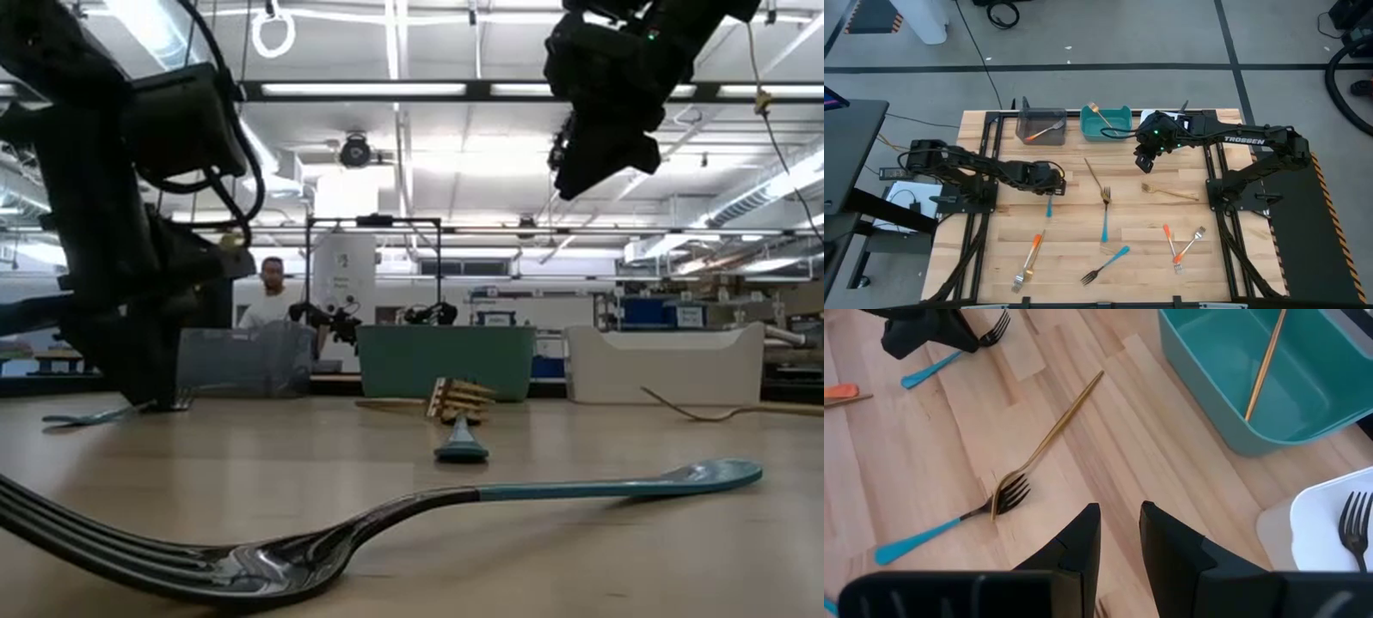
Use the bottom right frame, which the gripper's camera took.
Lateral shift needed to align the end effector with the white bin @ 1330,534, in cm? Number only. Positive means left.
-20.7
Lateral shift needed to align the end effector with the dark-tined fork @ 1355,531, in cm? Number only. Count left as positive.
-22.5
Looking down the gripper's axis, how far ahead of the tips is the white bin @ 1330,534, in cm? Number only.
12.1
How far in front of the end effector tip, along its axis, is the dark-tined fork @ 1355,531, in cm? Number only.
11.8
